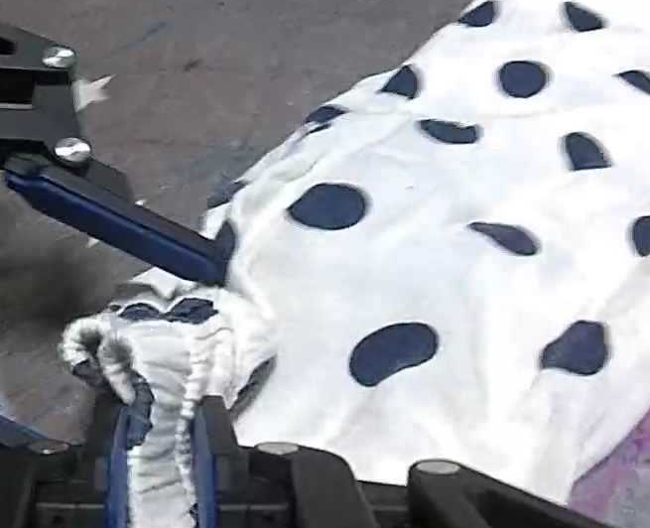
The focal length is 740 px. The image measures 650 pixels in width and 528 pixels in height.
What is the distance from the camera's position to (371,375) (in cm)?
18.5

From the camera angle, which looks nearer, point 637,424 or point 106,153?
point 637,424

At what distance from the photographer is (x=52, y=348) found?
24.2 cm

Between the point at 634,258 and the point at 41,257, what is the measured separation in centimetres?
21.4

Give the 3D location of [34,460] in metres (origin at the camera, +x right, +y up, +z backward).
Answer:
(-0.037, -0.026, -0.089)

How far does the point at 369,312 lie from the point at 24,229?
6.24 inches

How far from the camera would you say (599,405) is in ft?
0.62

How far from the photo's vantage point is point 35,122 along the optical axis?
17.7cm

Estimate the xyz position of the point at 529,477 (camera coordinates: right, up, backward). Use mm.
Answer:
(52, -52, -171)

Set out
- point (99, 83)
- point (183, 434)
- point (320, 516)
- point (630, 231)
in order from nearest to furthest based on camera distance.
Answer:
point (320, 516) → point (183, 434) → point (630, 231) → point (99, 83)

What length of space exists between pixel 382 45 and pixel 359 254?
167mm

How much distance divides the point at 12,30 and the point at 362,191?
0.11 m

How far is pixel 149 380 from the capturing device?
0.435 feet

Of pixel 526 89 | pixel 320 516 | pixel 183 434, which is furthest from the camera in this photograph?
pixel 526 89

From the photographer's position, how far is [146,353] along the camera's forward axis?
0.440 feet

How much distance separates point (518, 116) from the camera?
266 millimetres

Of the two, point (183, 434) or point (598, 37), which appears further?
point (598, 37)

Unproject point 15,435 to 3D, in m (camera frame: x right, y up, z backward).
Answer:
(-0.070, -0.041, -0.157)

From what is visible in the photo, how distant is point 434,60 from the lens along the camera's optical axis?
291 millimetres

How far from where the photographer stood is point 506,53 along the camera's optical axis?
294 millimetres

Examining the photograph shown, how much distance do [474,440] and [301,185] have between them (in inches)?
3.55

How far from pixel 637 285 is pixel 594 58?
0.12 m
